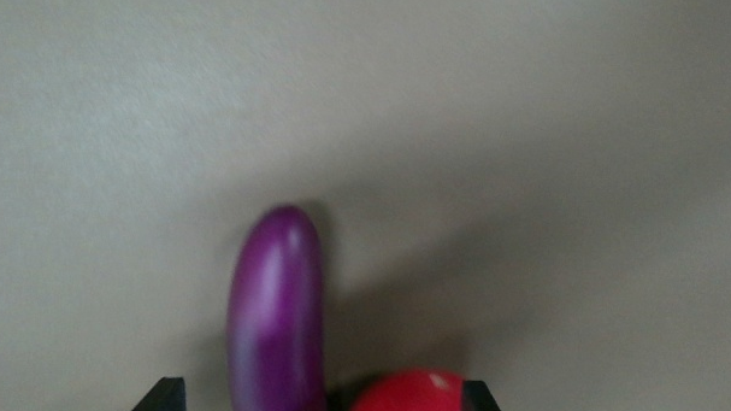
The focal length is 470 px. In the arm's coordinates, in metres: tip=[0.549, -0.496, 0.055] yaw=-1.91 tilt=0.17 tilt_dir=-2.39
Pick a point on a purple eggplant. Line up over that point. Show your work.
Purple eggplant: pixel (273, 312)
Spot straight below the gripper: (318, 349)
Error right in the image ≈ -0.016 m
Error up in the image ≈ 0.020 m
Image right, in the arm's axes = (cos(yaw), sin(yaw)) = (cos(-1.91), sin(-1.91)) = (-0.333, -0.943)
Image up, in the arm's axes = (-sin(yaw), cos(yaw)) = (0.943, -0.333)
Move = error right × image right + error up × image up = -0.016 × (-0.333, -0.943) + 0.020 × (0.943, -0.333) = (0.024, 0.008) m
New position = tip + move = (0.549, -0.496) + (0.024, 0.008) = (0.573, -0.488) m
Length of the move = √(0.024² + 0.008²) = 0.025 m
Lined up before the move (within 0.02 m)? 0.025 ≥ 0.02, so no
